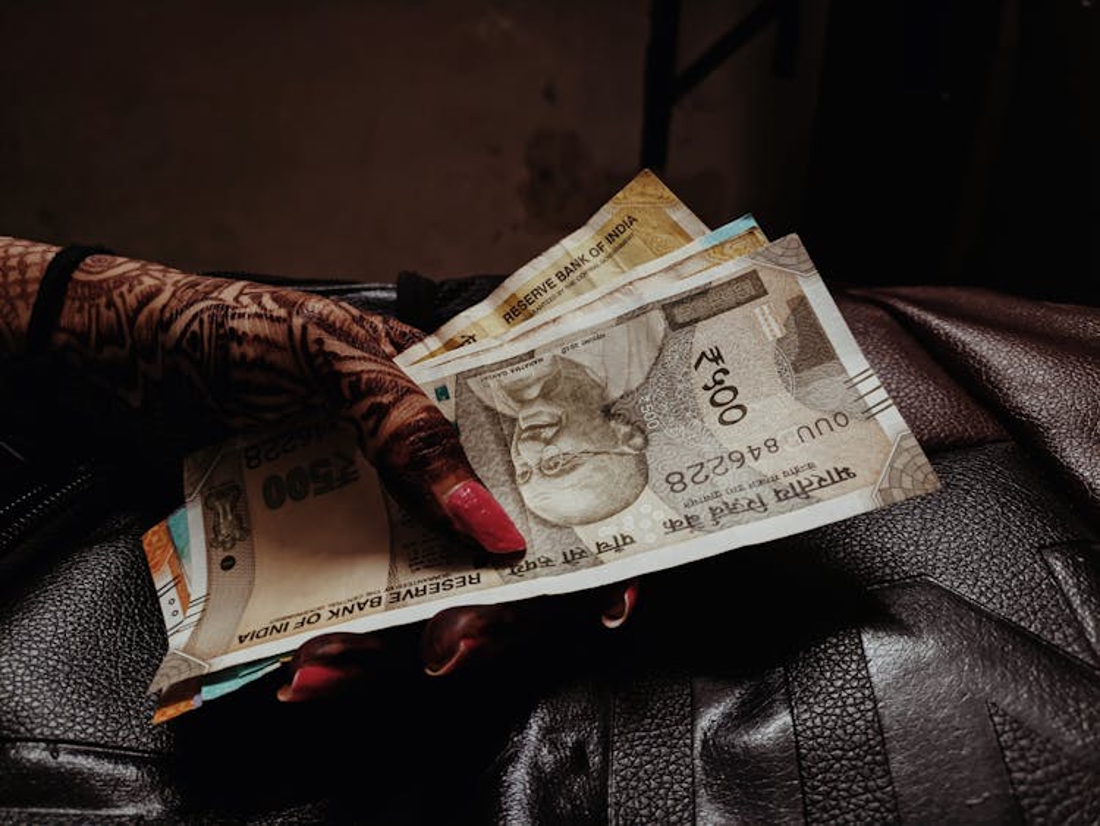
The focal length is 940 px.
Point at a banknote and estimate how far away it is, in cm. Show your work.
Location: (565, 465)
Edges: (172, 641), (870, 371)
Size in the image = √((870 - 172)² + (641 - 371)²) = 748 px
Real size ≈ 14.3 cm
Distance from the camera = focal length · real size / size in the image = 940 · 14.3 / 748 = 18.0 cm
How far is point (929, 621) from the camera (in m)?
0.148
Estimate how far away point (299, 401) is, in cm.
19.2
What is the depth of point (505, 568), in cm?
16.7
